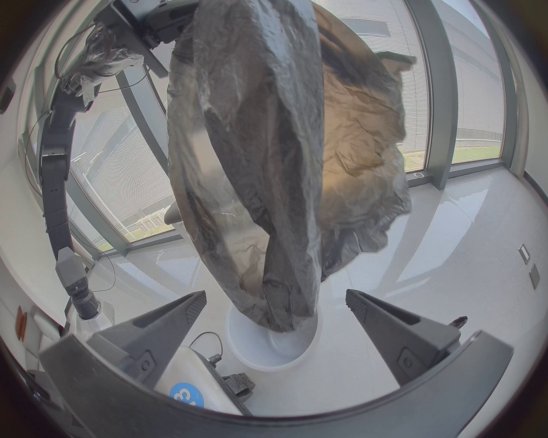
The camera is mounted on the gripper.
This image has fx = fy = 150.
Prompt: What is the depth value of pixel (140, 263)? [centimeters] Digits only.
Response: 102.9

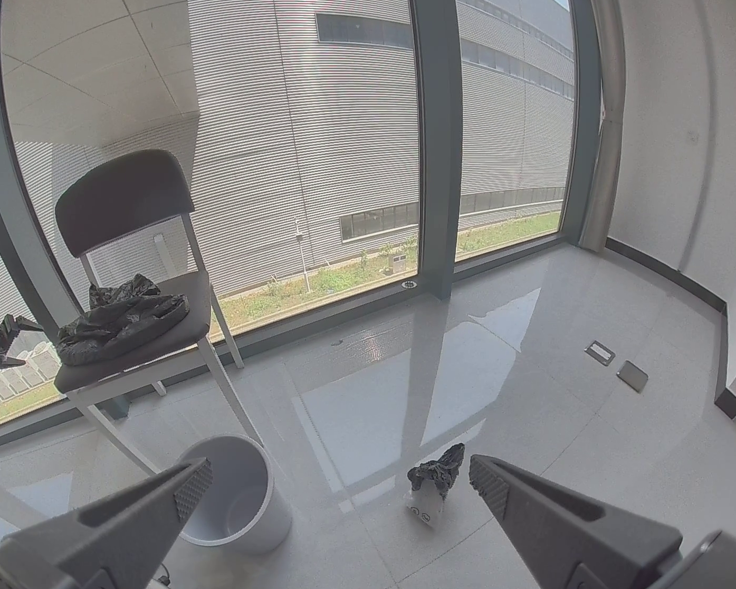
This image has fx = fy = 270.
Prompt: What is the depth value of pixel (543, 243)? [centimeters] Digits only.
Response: 183.3

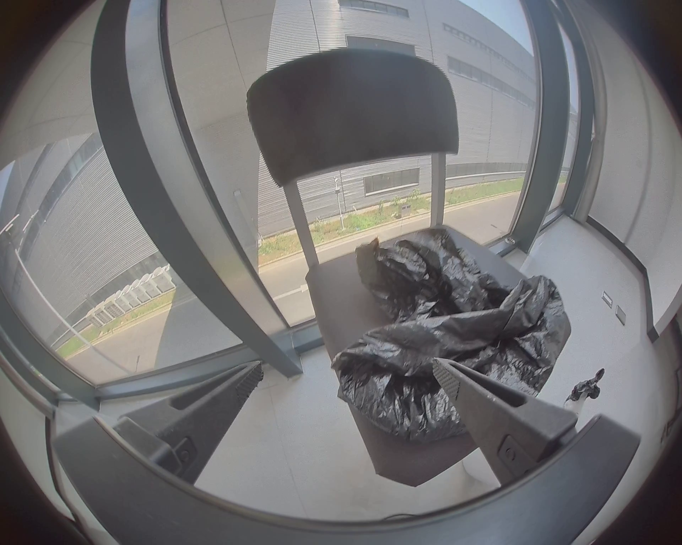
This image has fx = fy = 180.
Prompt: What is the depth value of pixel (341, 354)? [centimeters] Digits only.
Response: 17.2

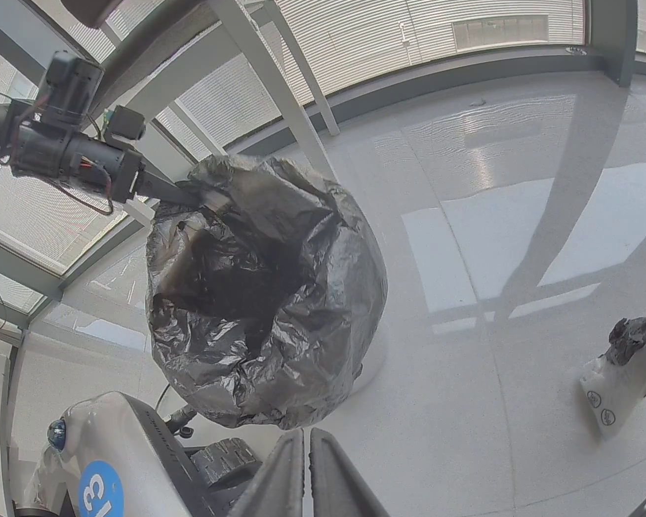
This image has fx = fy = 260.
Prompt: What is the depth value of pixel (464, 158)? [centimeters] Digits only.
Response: 50.0

